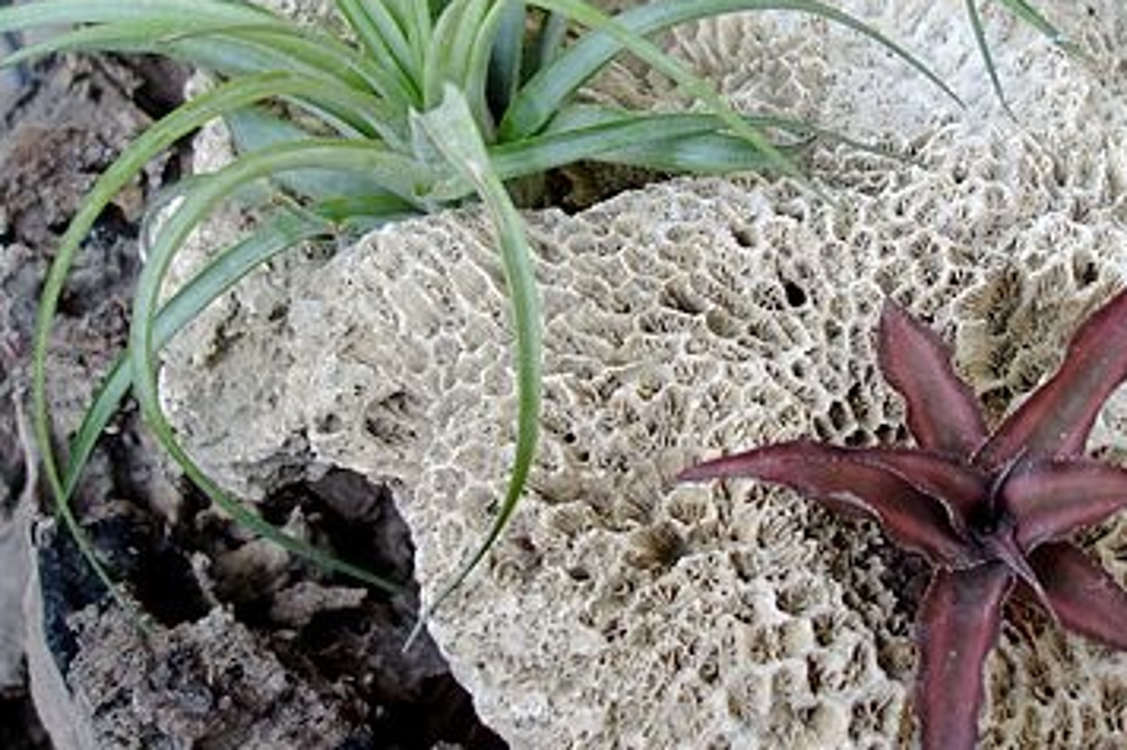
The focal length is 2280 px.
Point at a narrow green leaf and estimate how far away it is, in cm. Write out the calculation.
Location: (523, 314)
Opposite edges: (454, 99), (460, 587)
Size in pixels = √((460 − 454)² + (587 − 99)²) = 488 px
True size ≈ 9.3 cm
Distance from the camera = focal length × true size / size in pixels = 2280 × 9.3 / 488 = 43.5 cm
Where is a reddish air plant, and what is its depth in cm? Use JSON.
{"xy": [989, 501], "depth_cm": 45.6}
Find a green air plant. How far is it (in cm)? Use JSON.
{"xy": [387, 93], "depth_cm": 49.2}
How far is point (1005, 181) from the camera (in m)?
0.518
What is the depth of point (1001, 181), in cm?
51.8
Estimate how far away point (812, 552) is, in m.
0.463
